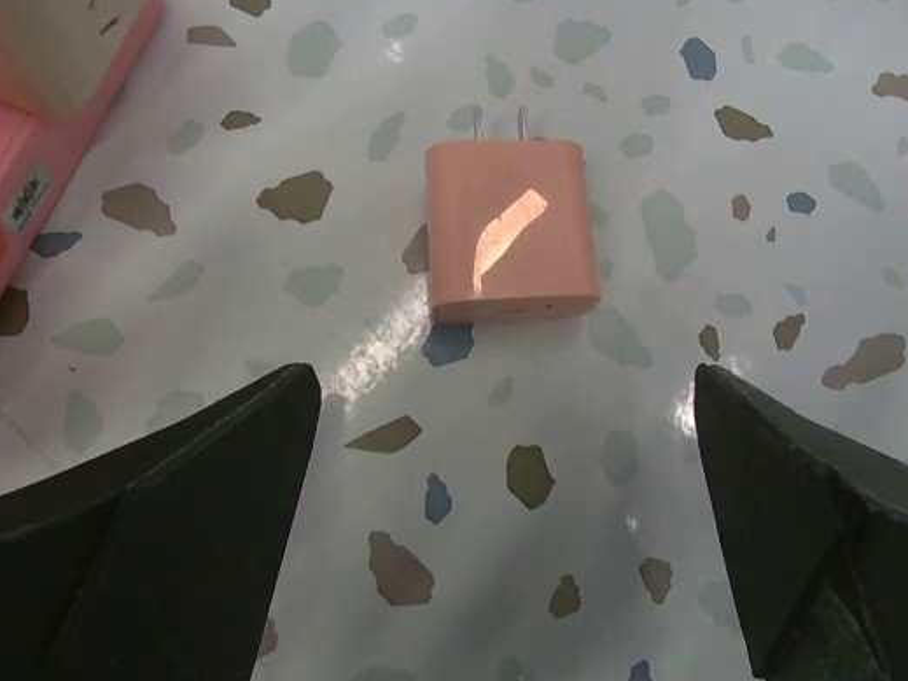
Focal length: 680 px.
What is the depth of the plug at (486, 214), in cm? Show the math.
Physical size ≈ 4.0 cm
Opposite edges: (429, 218), (590, 209)
Size in the image = √((590 − 429)² + (218 − 209)²) = 161 px
Depth = focal length × physical size / size in the image = 680 × 4.0 / 161 = 16.9 cm
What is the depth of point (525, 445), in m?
0.18
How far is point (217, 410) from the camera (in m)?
0.11
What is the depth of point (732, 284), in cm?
20.2
